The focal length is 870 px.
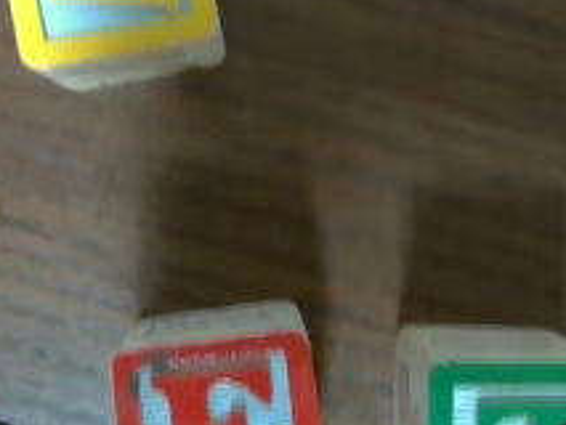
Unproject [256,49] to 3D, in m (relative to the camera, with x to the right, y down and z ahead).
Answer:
(-0.005, -0.030, 0.157)

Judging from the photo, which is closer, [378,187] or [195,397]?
[195,397]

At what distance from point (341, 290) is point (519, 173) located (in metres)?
0.039

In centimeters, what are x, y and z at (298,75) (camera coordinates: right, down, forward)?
(0.3, -2.5, 15.8)

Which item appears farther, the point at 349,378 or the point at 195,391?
the point at 349,378

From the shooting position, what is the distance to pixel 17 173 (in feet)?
0.513

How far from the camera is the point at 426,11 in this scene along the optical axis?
0.158 metres

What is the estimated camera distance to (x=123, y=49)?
127 mm

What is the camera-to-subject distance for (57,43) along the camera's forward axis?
12.7 centimetres

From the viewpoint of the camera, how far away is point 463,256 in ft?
0.525

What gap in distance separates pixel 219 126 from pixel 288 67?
0.017 m

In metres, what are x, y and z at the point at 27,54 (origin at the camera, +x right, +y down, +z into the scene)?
(-0.038, -0.024, 0.127)

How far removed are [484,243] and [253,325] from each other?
0.165ft

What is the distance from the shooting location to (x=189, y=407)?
0.129 m

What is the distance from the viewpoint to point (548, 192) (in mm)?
160

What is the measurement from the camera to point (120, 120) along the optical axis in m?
0.157

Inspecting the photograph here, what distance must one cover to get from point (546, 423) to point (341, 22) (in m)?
0.077

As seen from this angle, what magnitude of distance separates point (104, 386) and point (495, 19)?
0.322ft

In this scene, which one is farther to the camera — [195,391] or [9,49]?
[9,49]

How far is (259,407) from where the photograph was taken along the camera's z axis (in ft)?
0.424

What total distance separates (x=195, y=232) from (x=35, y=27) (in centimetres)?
4.9
